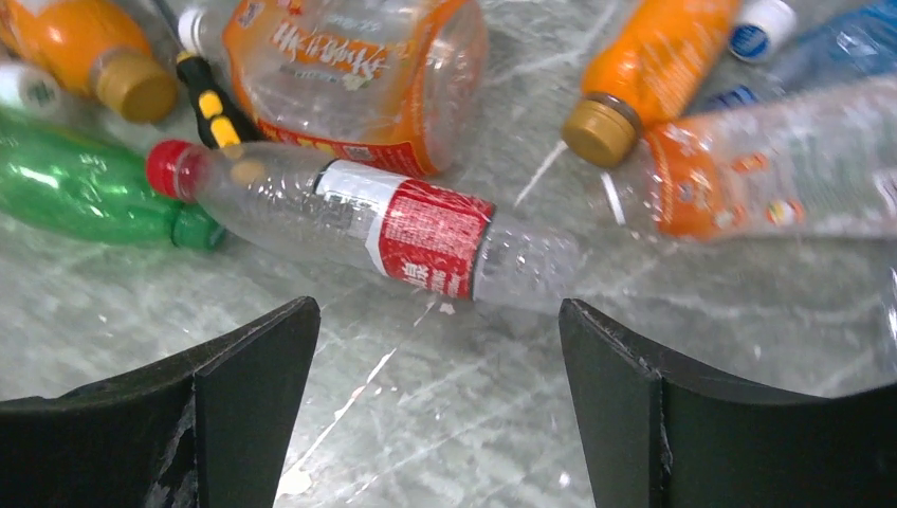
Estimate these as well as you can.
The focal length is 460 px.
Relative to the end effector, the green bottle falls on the left.
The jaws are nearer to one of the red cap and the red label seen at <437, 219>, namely the red label.
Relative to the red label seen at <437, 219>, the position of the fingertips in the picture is lower.
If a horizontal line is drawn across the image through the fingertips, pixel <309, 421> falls below it.
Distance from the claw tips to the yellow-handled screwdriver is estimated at 20.2 cm.
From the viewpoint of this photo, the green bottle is 24.7 cm away.
